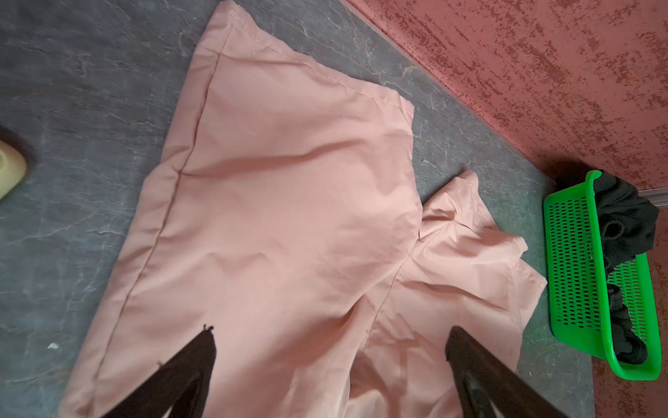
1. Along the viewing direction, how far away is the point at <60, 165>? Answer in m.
0.20m
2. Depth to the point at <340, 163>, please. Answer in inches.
12in
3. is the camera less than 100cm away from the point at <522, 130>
yes
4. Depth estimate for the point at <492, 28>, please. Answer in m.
0.38m
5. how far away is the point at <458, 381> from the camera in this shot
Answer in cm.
9cm
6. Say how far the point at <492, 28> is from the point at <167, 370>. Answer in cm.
54cm
